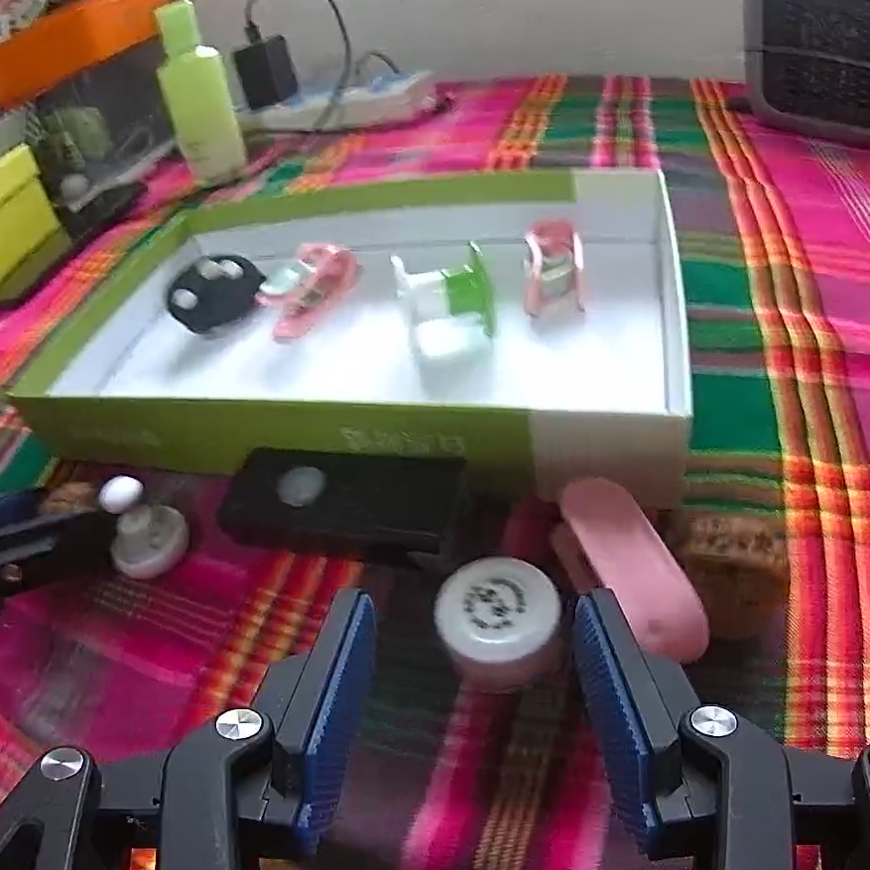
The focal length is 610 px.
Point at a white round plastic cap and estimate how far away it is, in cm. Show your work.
Location: (498, 609)
Edge pixels: (445, 647), (560, 598)
Size in pixels = √((560 - 445)² + (647 - 598)²) = 125 px
Real size ≈ 2.6 cm
Distance = focal length · real size / size in pixels = 610 · 2.6 / 125 = 12.7 cm
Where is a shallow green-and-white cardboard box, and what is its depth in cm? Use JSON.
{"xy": [569, 426], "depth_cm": 14.0}
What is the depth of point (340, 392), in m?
0.211
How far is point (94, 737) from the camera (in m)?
0.133
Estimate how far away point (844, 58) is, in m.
0.281
